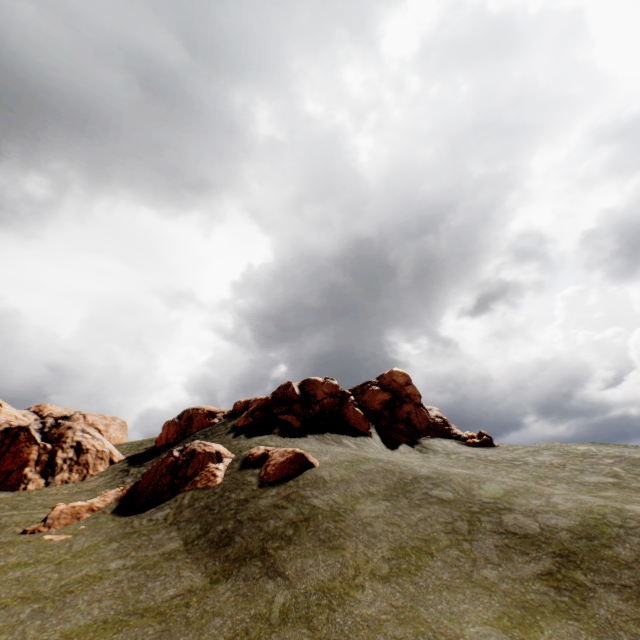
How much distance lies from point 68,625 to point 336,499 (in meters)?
9.25

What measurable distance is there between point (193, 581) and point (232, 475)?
24.8 feet

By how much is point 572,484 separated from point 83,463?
119 feet

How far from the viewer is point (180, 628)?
332 inches

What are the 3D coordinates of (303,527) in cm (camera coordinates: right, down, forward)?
(-63, 790, 1218)

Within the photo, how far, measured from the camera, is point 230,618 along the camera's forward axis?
852 centimetres

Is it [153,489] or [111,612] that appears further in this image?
[153,489]

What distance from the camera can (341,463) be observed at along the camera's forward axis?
17922mm

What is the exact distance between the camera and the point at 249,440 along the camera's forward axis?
898 inches

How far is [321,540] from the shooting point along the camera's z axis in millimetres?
11422

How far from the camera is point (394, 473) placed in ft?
55.4

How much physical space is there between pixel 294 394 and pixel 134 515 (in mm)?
14469

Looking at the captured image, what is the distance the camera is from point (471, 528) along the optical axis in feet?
40.3

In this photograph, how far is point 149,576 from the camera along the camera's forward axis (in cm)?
1100

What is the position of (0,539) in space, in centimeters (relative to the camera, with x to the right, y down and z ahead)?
(-1477, 1014, 1479)

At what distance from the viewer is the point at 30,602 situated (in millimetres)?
9922

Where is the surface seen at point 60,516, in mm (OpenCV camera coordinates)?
(-13520, 10238, 16672)

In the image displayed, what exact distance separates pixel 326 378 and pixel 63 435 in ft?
76.2

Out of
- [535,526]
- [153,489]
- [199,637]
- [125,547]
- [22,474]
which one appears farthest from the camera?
[22,474]

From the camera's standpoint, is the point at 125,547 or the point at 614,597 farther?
the point at 125,547

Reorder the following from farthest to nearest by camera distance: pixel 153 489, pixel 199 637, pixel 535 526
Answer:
pixel 153 489
pixel 535 526
pixel 199 637

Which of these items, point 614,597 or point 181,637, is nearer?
point 181,637

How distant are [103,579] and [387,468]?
42.4 ft
